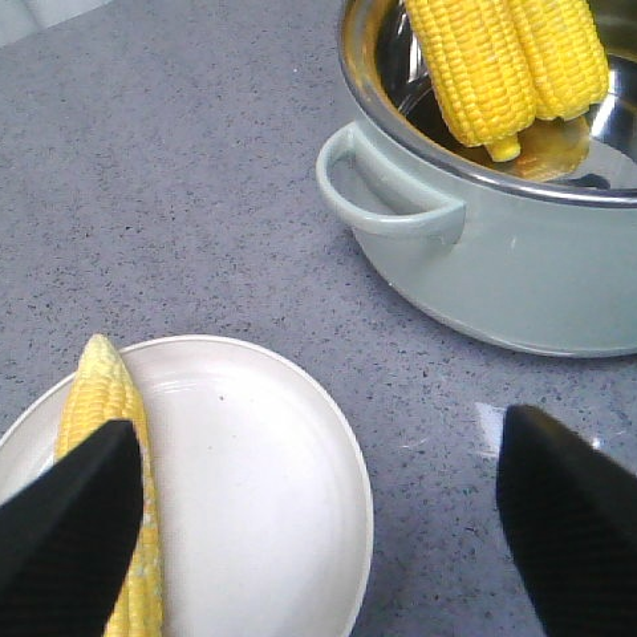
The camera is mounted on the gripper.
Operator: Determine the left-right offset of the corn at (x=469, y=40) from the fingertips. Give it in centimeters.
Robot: 7.8 centimeters to the right.
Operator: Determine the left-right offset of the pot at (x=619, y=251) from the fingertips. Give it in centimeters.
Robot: 12.1 centimeters to the right.
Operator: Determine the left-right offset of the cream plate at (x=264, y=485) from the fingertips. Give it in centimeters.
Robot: 2.5 centimeters to the left.
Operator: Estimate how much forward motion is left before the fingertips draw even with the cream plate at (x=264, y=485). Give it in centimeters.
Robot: 16.5 centimeters.
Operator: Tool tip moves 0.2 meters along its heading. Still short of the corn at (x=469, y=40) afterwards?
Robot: Yep.
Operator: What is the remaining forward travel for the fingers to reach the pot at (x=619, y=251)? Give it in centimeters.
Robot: 14.7 centimeters.
